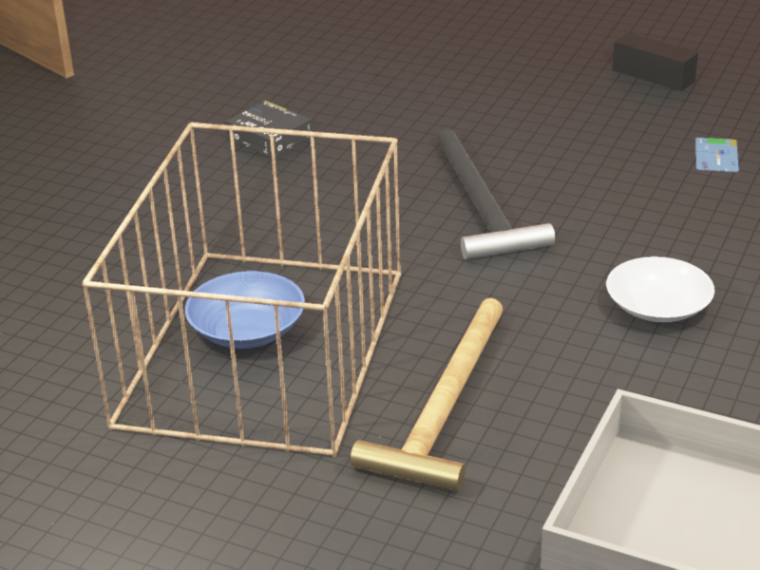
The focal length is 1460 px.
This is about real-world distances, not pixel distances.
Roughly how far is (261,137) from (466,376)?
0.57 metres

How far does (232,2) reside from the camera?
7.884 feet

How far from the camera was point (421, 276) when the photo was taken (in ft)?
5.65

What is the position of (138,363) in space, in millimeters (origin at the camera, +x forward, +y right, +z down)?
(1575, -261, 85)

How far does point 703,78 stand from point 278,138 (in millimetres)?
636

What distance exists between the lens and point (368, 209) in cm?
150.2

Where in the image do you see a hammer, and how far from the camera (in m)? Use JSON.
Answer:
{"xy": [489, 210], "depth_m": 1.795}

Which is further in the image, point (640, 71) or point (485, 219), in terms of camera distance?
point (640, 71)

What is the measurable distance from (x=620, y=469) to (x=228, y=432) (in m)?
0.40

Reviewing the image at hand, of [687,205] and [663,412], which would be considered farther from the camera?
[687,205]

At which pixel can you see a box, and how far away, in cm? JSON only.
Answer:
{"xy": [272, 120], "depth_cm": 200.0}

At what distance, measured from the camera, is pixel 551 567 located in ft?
4.33

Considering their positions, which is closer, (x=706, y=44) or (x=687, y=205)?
(x=687, y=205)

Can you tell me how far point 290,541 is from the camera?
136.7 centimetres

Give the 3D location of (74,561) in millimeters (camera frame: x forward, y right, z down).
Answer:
(1353, -283, 257)

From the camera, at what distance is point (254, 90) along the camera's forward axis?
7.008 ft

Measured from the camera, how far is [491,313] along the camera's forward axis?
161.8 centimetres

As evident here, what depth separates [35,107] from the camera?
2113 mm

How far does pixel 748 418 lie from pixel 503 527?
301 millimetres
